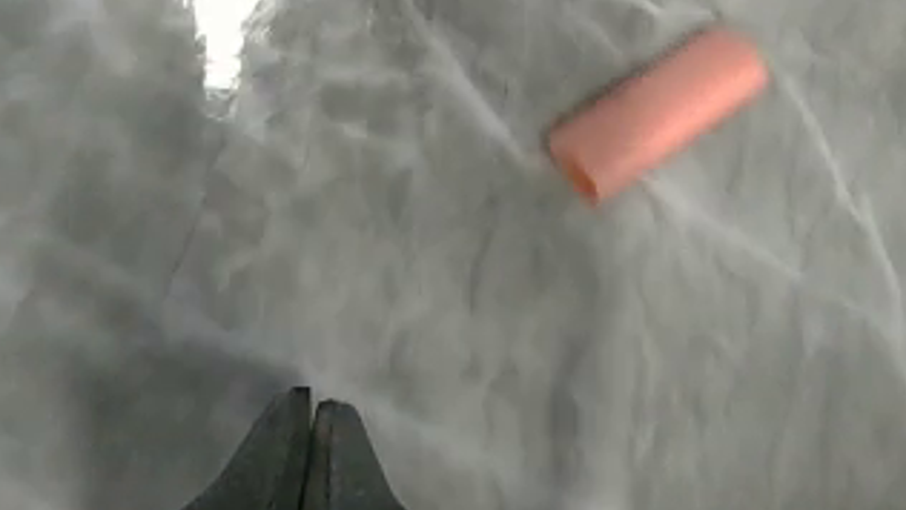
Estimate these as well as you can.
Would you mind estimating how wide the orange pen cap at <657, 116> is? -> 1.3 centimeters
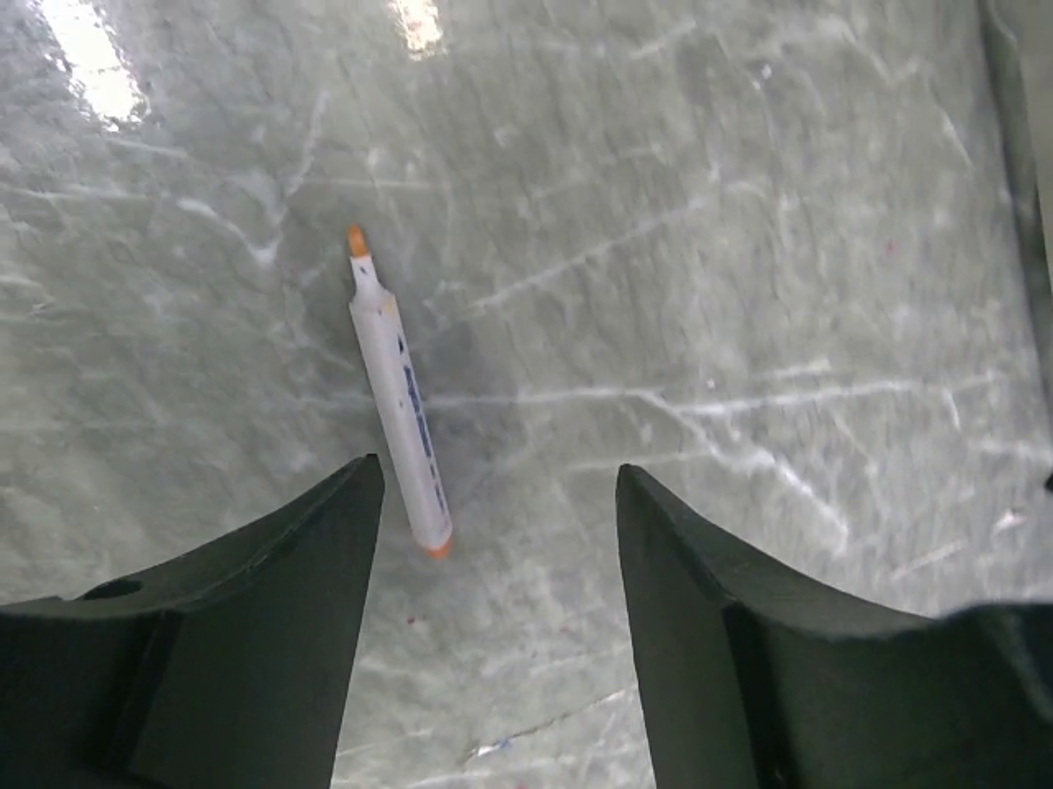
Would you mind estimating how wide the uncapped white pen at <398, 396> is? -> 1.3 centimeters
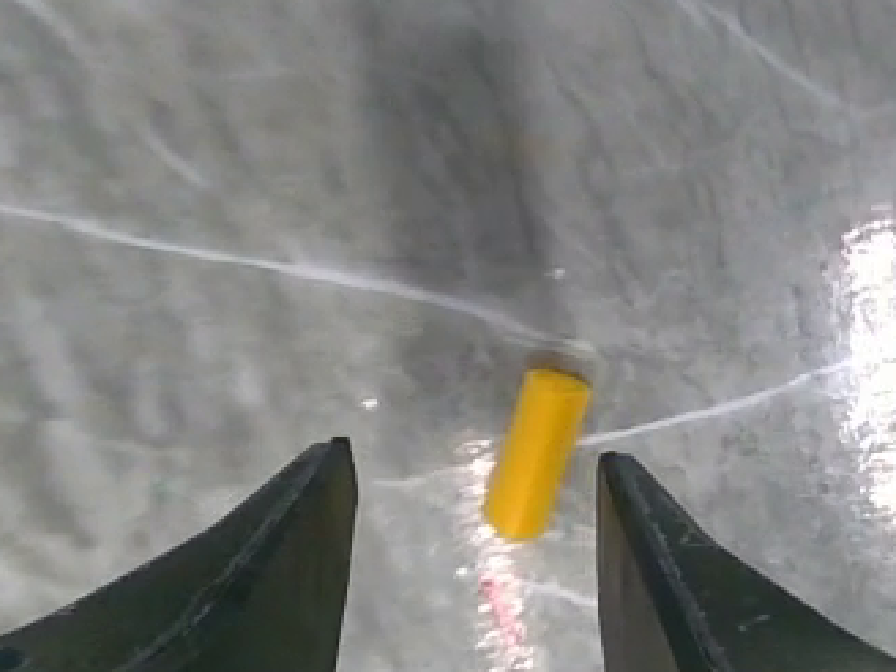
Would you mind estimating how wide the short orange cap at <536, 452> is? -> 1.3 centimeters
